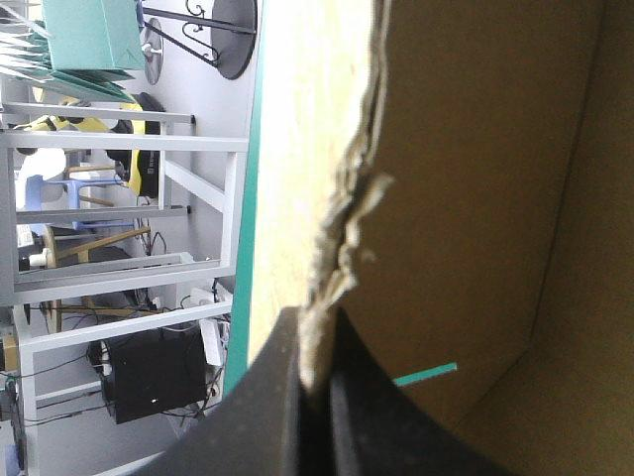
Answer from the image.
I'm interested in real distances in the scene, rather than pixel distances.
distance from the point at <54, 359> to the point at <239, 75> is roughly 186.7cm
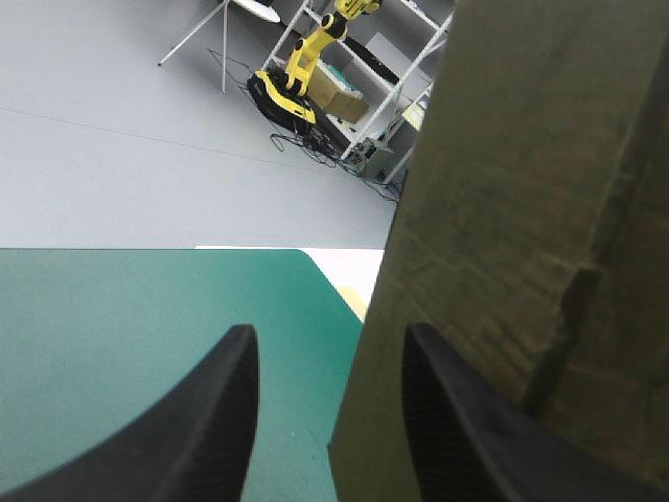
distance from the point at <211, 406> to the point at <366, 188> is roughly 437.2cm
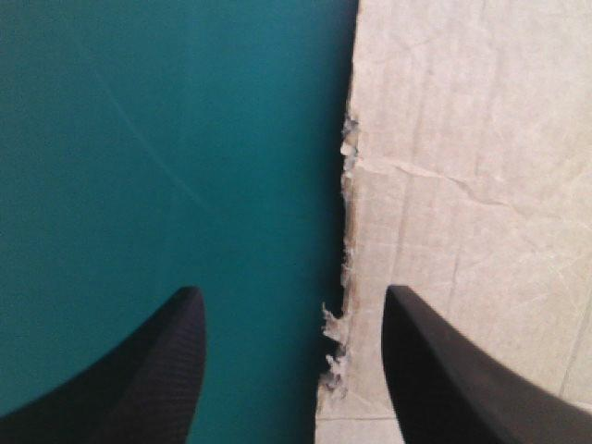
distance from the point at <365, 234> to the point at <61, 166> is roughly 12.8cm
